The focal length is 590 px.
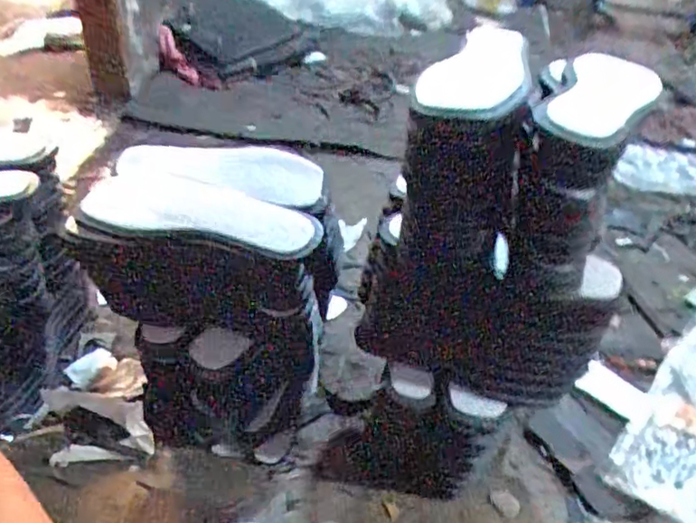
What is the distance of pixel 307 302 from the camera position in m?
0.650

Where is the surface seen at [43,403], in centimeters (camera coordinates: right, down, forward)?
(-38.4, 17.9, 74.6)

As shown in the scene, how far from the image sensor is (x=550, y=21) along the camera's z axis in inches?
83.12

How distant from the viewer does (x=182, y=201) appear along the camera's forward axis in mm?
624

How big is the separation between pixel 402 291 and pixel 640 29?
2.169m

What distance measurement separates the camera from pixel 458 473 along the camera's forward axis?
0.662m

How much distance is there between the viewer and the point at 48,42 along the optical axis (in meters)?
2.009

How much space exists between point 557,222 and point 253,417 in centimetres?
44.4

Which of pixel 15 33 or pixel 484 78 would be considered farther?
pixel 15 33

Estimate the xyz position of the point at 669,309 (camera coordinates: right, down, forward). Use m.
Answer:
(0.516, 0.078, 0.949)

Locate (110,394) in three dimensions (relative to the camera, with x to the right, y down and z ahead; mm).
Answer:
(-306, 171, 762)

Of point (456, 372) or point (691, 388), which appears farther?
point (691, 388)

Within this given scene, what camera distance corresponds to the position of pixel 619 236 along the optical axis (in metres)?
1.069

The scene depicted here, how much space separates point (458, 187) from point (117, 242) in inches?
14.53

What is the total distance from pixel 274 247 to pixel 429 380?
21.4 cm

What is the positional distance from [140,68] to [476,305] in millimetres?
1597

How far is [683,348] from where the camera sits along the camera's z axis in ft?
2.461

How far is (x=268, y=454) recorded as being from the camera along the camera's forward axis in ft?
2.408

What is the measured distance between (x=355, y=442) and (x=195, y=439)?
0.203 m

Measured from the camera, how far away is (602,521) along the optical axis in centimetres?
67.1

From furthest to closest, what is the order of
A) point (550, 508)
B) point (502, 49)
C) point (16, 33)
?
1. point (16, 33)
2. point (550, 508)
3. point (502, 49)

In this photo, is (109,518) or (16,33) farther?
(16,33)

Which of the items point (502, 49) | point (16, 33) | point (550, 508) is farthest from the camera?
point (16, 33)
